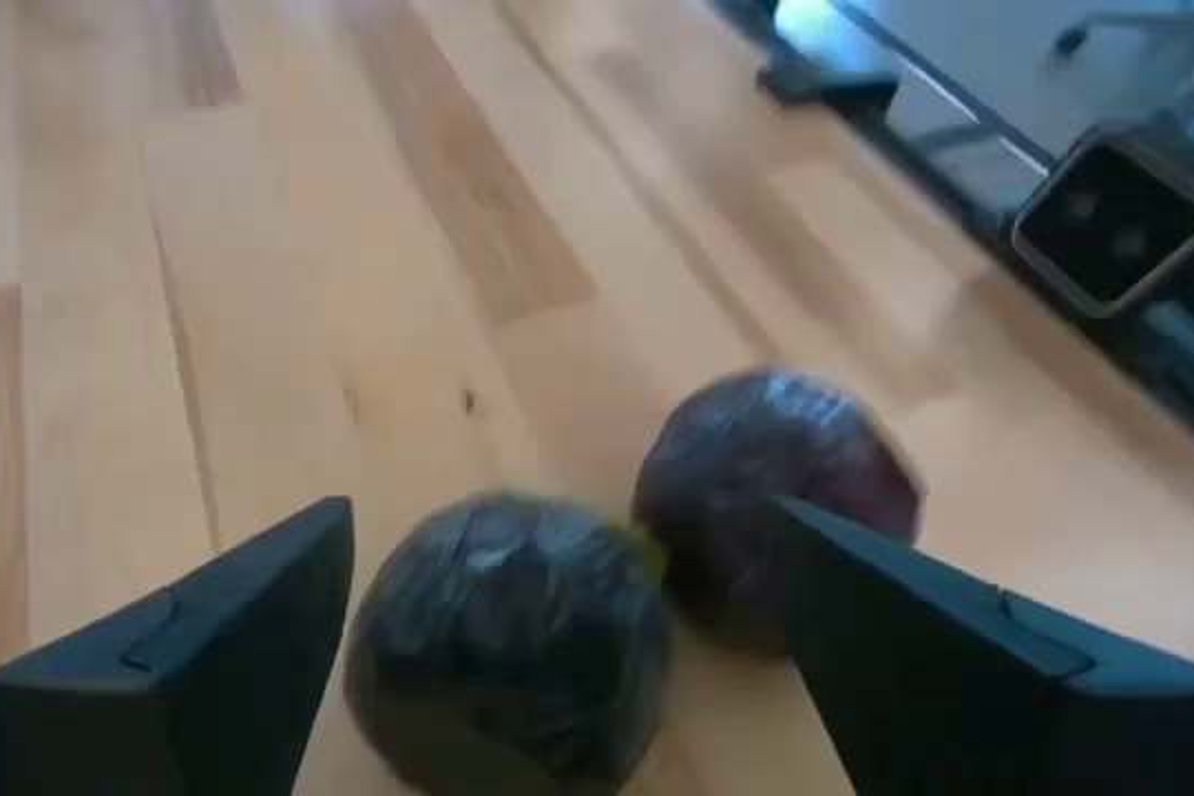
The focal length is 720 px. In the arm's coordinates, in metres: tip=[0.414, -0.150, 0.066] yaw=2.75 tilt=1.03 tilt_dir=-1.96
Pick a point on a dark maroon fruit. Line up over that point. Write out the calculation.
Dark maroon fruit: pixel (735, 472)
Going straight down, the gripper lands at: (567, 570)
Offset right in the image: about 0.036 m
Offset up in the image: about 0.027 m
Image right, in the arm's axes = (cos(yaw), sin(yaw)) = (cos(2.75), sin(2.75)) = (-0.924, 0.382)
Image up, in the arm's axes = (-sin(yaw), cos(yaw)) = (-0.382, -0.924)
Move = offset right * image right + offset up * image up = 0.036 * (-0.924, 0.382) + 0.027 * (-0.382, -0.924) = (-0.044, -0.011) m
Target = tip + move = (0.414, -0.150) + (-0.044, -0.011) = (0.370, -0.161) m
Distance to move = sqrt((-0.044)^2 + (-0.011)^2) = 0.045 m
Lined up to begin with (within 0.02 m)? 0.045 >= 0.02, so no
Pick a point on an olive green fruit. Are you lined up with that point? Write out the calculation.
Olive green fruit: pixel (503, 642)
Going straight down, the gripper lands at: (567, 570)
Offset right in the image: about -0.010 m
Offset up in the image: about -0.012 m
Image right, in the arm's axes = (cos(yaw), sin(yaw)) = (cos(2.75), sin(2.75)) = (-0.924, 0.382)
Image up, in the arm's axes = (-sin(yaw), cos(yaw)) = (-0.382, -0.924)
Move = offset right * image right + offset up * image up = -0.010 * (-0.924, 0.382) + (-0.012) * (-0.382, -0.924) = (0.014, 0.007) m
Target = tip + move = (0.414, -0.150) + (0.014, 0.007) = (0.428, -0.143) m
Distance to move = sqrt(0.014^2 + 0.007^2) = 0.016 m
Lined up (within 0.02 m)? 0.016 < 0.02, so yes
